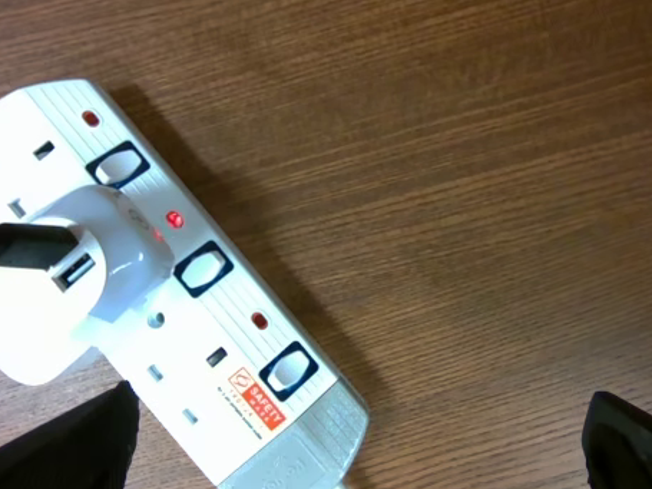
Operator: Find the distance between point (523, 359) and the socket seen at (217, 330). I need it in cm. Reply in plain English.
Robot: Approximately 13.6 centimeters.
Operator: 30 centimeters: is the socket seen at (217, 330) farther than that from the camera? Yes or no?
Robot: No
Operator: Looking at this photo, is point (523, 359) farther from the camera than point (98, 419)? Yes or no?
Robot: Yes
